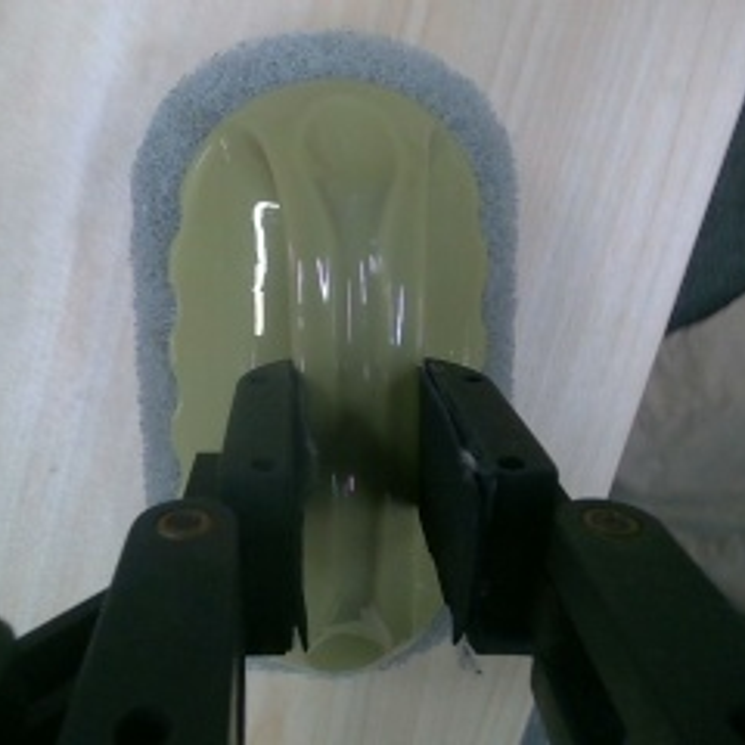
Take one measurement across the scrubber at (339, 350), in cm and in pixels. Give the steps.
Actual span ~ 7.8 cm
Edge pixels: (138, 350), (510, 350)
Span in the image = 510 - 138 = 372 px
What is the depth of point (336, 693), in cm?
18.3
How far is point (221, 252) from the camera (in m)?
0.109
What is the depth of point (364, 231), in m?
0.101
